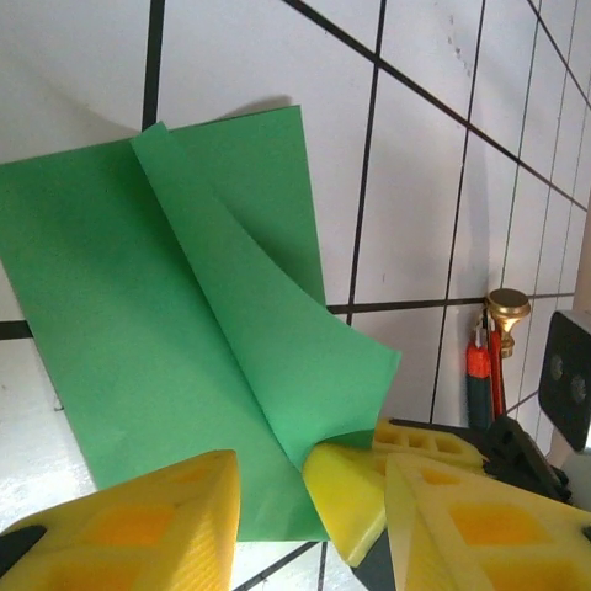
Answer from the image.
Q1. How far across, left or right, is the green paper seen at (153, 387) from the jaws? (Unit: inches)
A1. 1.7 to the left

Q2. Where is the brass knob left-right relative to the gripper fingers, and how far? (Unit: inches)
A2. 5.1 to the right

